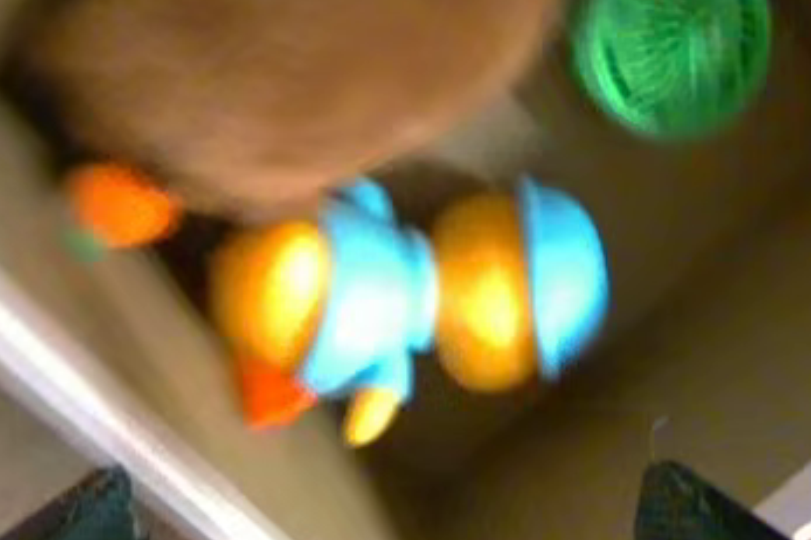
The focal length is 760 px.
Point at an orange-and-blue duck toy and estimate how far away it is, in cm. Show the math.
Location: (342, 293)
Edges: (236, 357), (595, 231)
Size in the image = √((595 − 236)² + (357 − 231)²) = 380 px
Actual size ≈ 9.8 cm
Distance from the camera = focal length × actual size / size in the image = 760 × 9.8 / 380 = 19.6 cm
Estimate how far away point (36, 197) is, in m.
0.166
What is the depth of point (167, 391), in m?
0.154
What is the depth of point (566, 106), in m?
0.229
